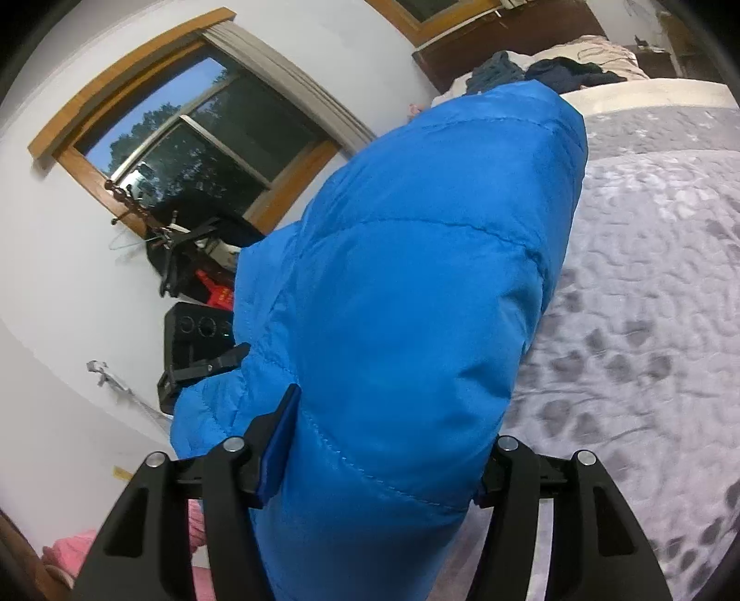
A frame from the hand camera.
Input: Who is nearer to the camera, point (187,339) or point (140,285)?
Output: Point (187,339) sits closer.
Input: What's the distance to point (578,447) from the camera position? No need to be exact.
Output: Looks like 14 centimetres.
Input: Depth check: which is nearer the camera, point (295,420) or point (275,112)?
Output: Point (295,420) sits closer.
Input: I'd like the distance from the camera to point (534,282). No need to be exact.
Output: Point (534,282) sits about 7 centimetres away.
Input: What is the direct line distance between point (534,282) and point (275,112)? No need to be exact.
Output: roughly 237 centimetres
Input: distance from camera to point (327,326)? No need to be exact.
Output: Depth: 9 centimetres.
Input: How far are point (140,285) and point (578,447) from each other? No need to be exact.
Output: Just about 177 centimetres.
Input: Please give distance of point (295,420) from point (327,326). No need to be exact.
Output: Best guess: 3 centimetres.
